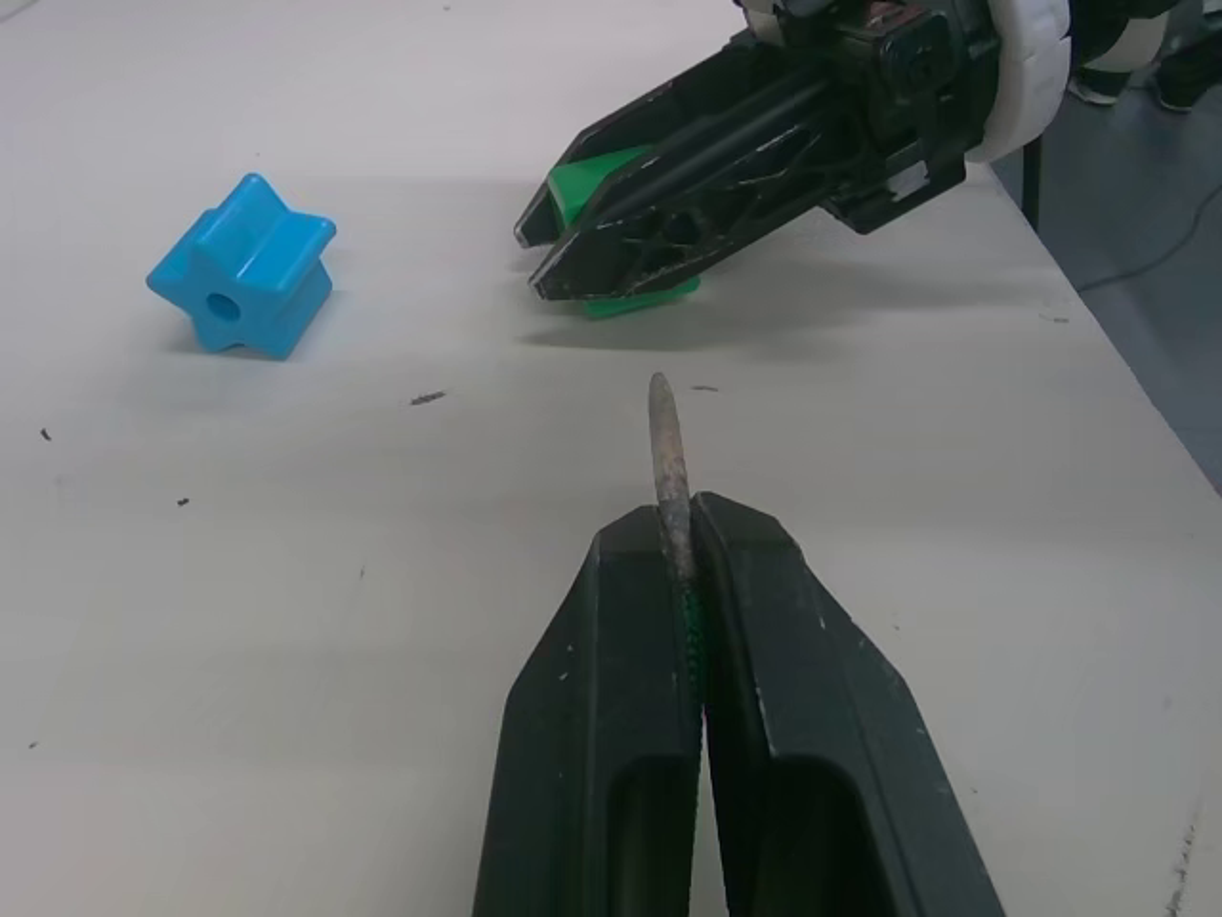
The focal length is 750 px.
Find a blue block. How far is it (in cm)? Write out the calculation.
Location: (243, 272)
Edge pixels: (198, 338), (305, 215)
Apparent size = √((305 - 198)² + (338 - 215)²) = 163 px
Actual size ≈ 3.7 cm
Depth = focal length · actual size / apparent size = 750 · 3.7 / 163 = 17.0 cm
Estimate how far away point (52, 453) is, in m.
0.15
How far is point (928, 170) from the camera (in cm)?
16.0
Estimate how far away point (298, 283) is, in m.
0.16
